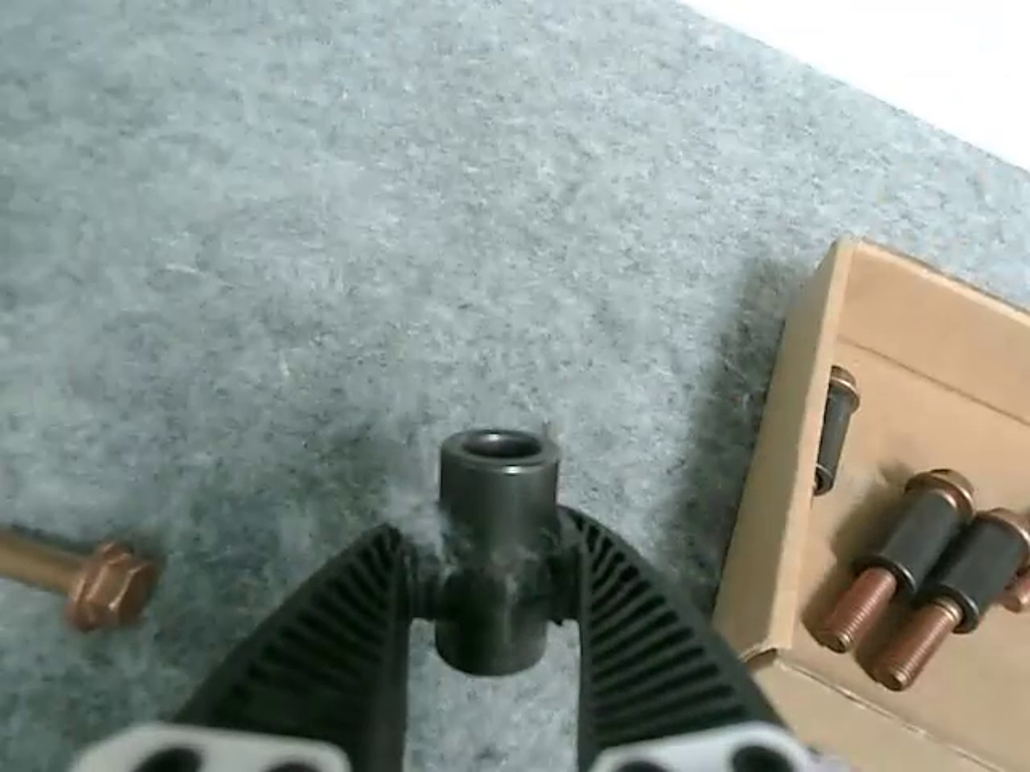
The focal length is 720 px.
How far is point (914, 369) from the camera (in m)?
0.270
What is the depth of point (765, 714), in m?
0.081
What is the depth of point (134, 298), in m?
0.213
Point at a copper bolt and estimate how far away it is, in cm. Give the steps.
Pixel: (910, 652)
Endpoints: (883, 686), (952, 600)
Apparent span = √((952 − 883)² + (686 − 600)²) = 110 px
Actual span ≈ 3.2 cm
Depth = focal length × actual span ÷ apparent span = 720 × 3.2 ÷ 110 = 20.9 cm
